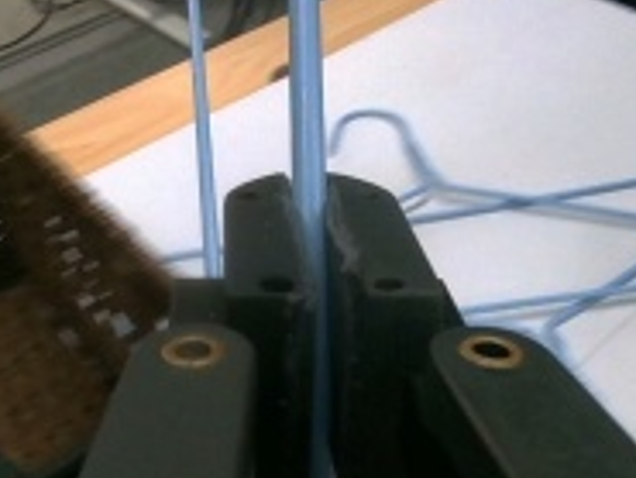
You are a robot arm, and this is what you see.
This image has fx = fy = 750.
The surface at (589, 91) is how far from the surface at (173, 438)?
About 56.1 centimeters

The surface at (568, 276) is how far from the surface at (452, 397)?
About 37.9 centimeters

The surface at (32, 338) is how far from the surface at (242, 338)?
About 32.5 centimeters

Seen from the camera, which is farther off, the surface at (173, 438) or the surface at (589, 91)?
The surface at (589, 91)

